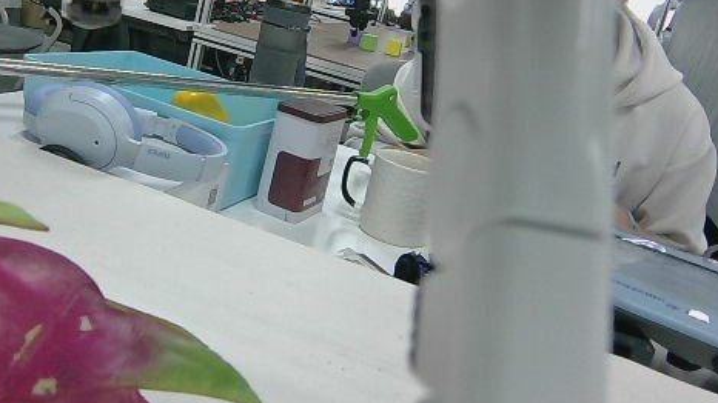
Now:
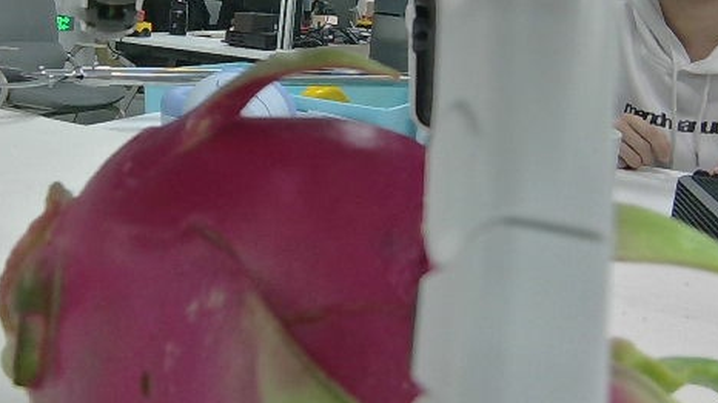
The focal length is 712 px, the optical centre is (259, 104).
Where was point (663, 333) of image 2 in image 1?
[350, 382]
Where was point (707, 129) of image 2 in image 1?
hidden
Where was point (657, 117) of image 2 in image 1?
hidden
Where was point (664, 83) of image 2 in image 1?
hidden
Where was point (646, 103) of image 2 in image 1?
hidden
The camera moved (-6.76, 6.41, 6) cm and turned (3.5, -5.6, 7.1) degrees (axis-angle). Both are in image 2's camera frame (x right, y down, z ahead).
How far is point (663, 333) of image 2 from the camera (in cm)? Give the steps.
Same point in image 1: (350, 382)
Lens distortion: small
Corrected for the turn = (350, 382) rotated by (-3.5, 5.6, -7.1) degrees = (463, 421)
Shift in x = 463 − 663 = -200 px
Pixels from centre = 463 − 259 = 204 px
Depth = (focal length × move right − pixels from centre × move ahead) / shift = (712 × (-6.76) − 204 × 6) / (-200) = (-4813.12 − 1224) / (-200) = -6037.12 / (-200) = 30.2 cm
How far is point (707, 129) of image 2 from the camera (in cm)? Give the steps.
Same point in image 1: hidden, so can't triangulate
Estimated depth ≈ 106.5 cm
